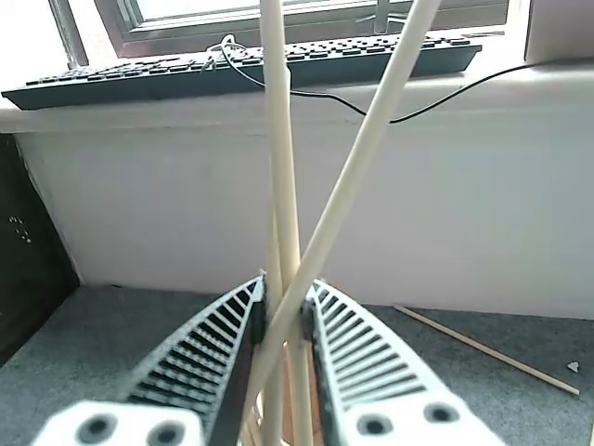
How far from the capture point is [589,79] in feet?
1.045

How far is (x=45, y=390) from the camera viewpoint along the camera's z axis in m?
0.459

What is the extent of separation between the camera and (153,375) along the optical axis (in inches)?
3.50

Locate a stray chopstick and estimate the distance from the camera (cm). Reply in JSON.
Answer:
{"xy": [487, 351], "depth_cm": 43.4}

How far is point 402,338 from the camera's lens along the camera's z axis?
0.465 meters

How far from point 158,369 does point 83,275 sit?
1.951ft

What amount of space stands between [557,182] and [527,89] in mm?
109

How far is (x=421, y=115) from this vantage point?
384 millimetres

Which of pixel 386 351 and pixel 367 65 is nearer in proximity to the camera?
pixel 386 351

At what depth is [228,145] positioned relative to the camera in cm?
44.7

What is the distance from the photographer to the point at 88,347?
1.670ft

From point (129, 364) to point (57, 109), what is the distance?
287mm

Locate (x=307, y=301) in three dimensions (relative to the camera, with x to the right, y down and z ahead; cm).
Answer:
(0.3, 2.3, 12.4)

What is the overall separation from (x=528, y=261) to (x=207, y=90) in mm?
368

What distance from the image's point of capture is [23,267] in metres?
0.539

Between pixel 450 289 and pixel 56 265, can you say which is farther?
pixel 56 265

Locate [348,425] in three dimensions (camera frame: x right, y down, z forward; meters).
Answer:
(0.009, 0.036, 0.075)

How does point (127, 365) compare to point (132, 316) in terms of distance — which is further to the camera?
point (132, 316)
